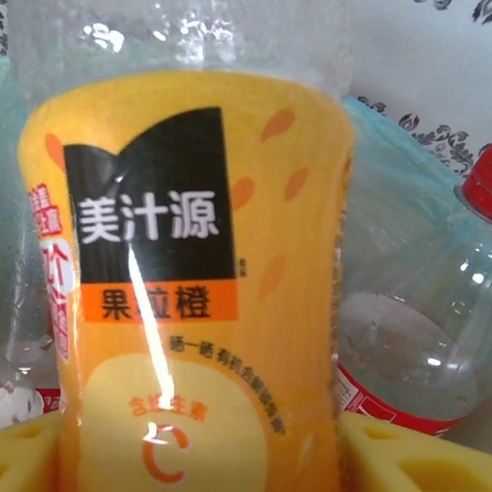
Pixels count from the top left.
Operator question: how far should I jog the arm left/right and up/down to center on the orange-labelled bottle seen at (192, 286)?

0.002m left, 0.043m up

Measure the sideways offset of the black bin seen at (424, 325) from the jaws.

No black bin in view

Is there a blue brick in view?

No

